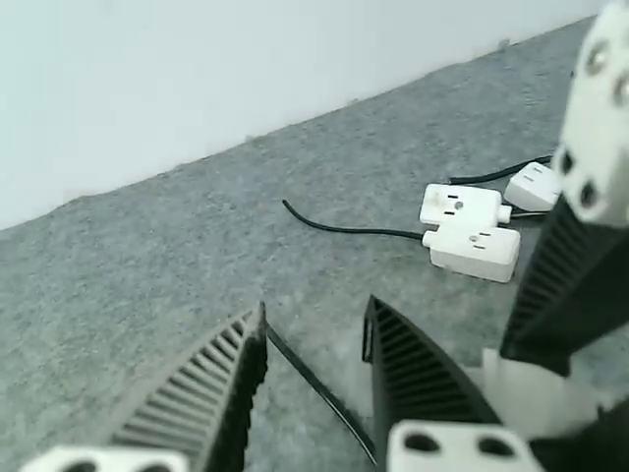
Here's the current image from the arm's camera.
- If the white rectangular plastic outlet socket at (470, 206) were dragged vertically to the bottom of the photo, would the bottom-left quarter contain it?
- No.
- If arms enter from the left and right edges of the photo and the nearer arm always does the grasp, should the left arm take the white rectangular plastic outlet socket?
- No.
